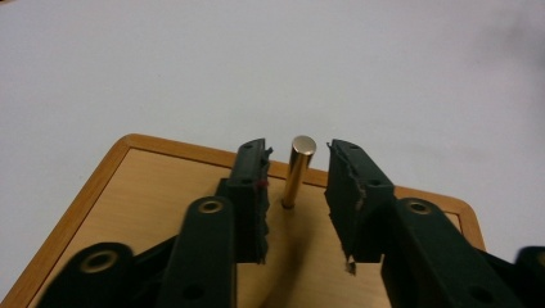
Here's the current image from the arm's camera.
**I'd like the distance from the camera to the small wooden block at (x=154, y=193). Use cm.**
11.9

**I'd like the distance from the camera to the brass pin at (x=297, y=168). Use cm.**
9.7

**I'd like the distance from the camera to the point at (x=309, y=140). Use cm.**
9.2

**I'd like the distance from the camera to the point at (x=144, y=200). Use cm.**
11.7

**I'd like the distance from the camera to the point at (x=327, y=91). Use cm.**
20.2

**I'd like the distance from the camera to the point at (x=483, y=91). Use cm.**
21.6

